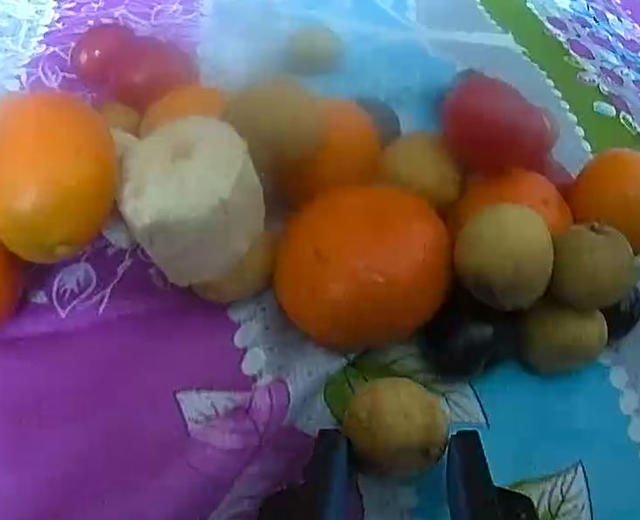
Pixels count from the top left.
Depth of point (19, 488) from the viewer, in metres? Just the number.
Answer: 0.096
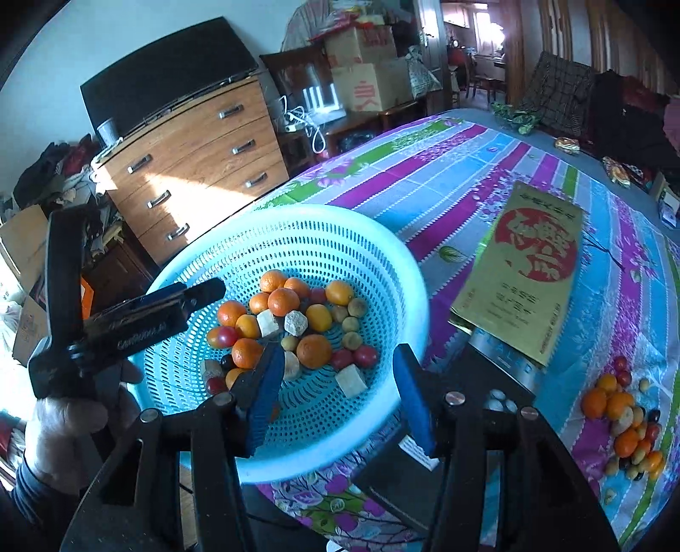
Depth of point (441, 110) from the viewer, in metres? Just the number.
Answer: 1.853
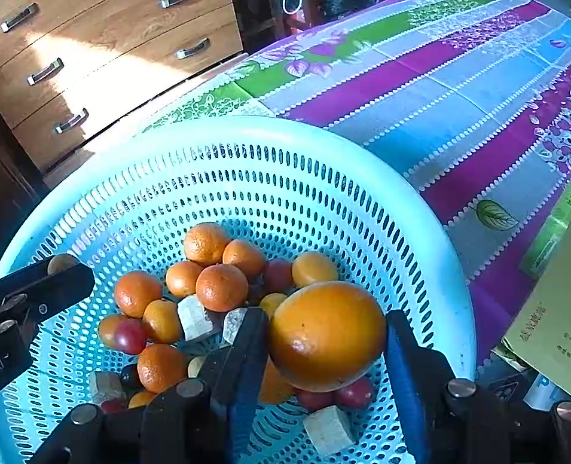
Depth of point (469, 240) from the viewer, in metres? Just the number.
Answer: 0.321
